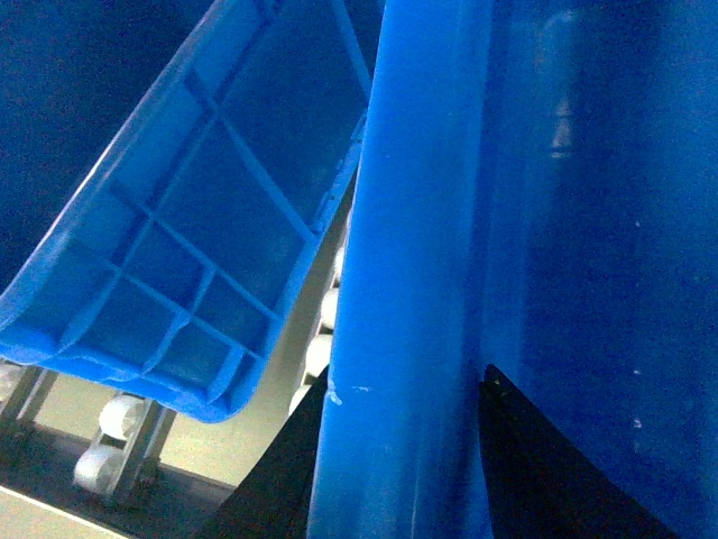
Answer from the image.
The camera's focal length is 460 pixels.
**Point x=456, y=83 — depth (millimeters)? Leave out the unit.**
75

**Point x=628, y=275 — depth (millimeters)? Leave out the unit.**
212

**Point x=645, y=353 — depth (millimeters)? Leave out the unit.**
203

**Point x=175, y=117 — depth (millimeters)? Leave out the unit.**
209

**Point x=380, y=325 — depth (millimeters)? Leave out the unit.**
69

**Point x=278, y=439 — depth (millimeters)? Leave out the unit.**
71

